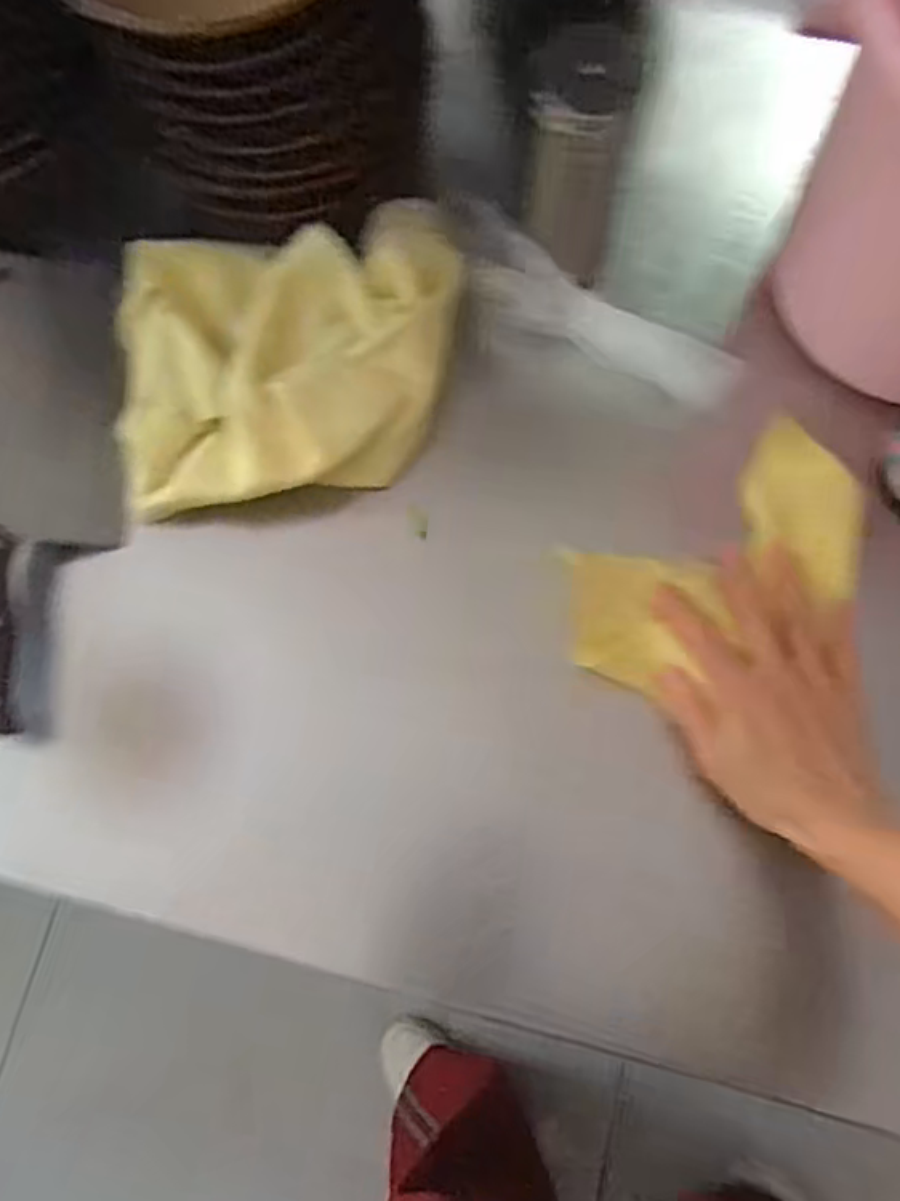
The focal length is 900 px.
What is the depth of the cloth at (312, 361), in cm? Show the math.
Edges: (116, 326), (456, 326)
Physical span ≈ 21.3 cm
Span in the image = 456 - 116 = 340 px
Distance = focal length * physical span / span in the image = 900 * 21.3 / 340 = 56.4 cm
